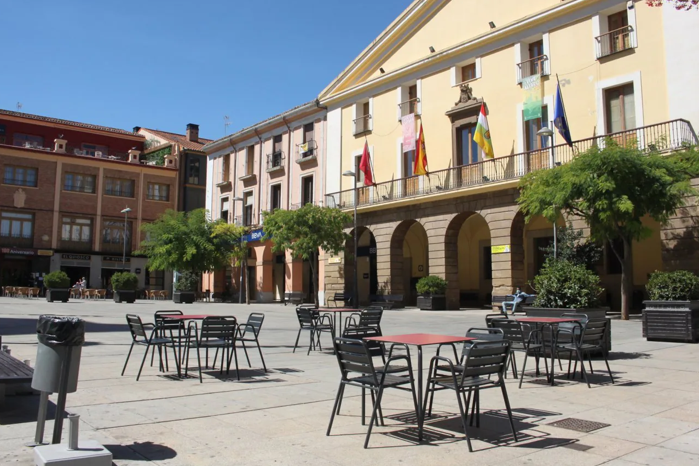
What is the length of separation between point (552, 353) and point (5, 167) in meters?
47.3

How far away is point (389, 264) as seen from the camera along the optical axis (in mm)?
30220

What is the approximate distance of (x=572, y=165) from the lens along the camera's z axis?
18.7 meters

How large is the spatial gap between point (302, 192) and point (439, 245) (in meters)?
11.6

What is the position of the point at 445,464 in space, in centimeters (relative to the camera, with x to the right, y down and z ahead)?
(70, 169, 460)

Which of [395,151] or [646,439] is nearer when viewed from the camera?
[646,439]

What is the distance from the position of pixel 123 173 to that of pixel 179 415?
4834 cm

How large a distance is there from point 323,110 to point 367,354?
31.4 meters

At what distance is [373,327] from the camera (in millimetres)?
7780

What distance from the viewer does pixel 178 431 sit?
18.2 feet

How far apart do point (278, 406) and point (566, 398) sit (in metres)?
3.28

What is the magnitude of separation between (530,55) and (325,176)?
13.4m

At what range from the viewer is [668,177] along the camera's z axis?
17.4 metres

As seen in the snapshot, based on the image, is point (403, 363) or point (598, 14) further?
point (598, 14)

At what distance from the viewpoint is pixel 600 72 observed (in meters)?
22.6

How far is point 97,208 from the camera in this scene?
4943 centimetres

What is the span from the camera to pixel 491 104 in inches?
1035

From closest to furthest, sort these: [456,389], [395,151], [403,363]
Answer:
[456,389], [403,363], [395,151]

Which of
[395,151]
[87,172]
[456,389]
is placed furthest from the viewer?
[87,172]

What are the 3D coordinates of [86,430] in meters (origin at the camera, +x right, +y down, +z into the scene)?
(-2.28, 1.71, 5.45)

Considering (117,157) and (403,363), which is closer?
(403,363)

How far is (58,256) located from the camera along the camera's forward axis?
47161 millimetres

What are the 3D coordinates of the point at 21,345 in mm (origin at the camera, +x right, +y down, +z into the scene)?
(-6196, 2116, 11803)
